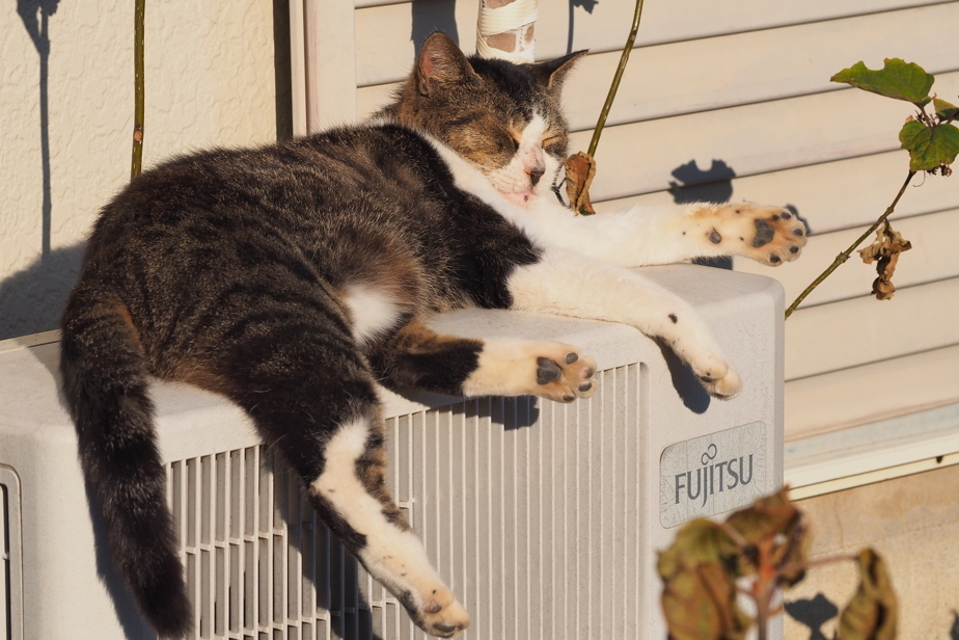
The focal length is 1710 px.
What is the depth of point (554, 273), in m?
1.186
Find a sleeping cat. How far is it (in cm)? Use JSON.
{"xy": [365, 299], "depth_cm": 113.3}
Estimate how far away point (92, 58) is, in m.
1.461
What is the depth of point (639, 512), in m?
1.098
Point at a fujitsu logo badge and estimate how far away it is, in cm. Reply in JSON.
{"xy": [713, 474], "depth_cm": 114.6}
